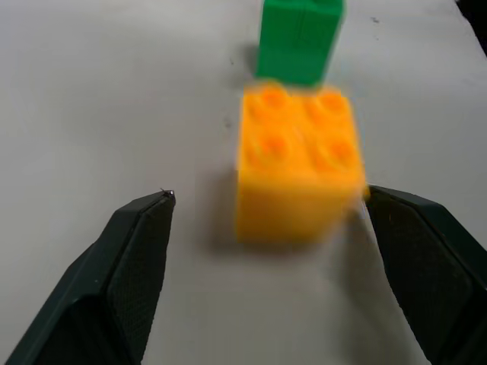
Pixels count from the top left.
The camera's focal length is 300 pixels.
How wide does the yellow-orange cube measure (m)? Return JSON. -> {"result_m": 0.033}
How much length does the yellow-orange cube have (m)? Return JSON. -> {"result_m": 0.050}
